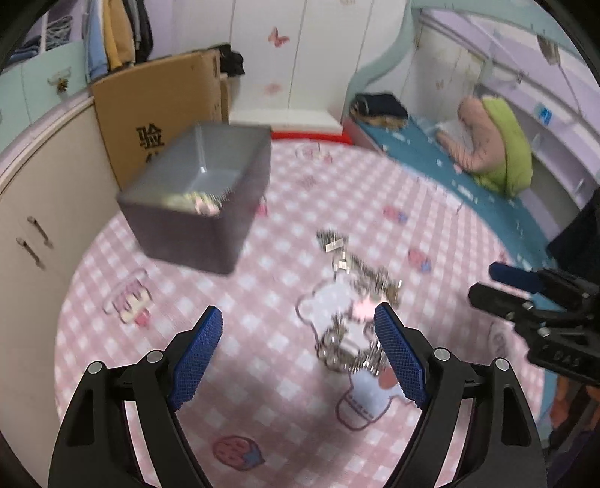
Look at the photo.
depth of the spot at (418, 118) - 137.9 centimeters
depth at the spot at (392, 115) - 115.6 centimeters
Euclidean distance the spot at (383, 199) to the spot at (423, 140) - 134.4 centimeters
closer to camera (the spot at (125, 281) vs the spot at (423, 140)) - the spot at (125, 281)
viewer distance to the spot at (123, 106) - 50.4 centimeters
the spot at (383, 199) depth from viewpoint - 27.0 centimeters
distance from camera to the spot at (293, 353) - 15.1 centimeters
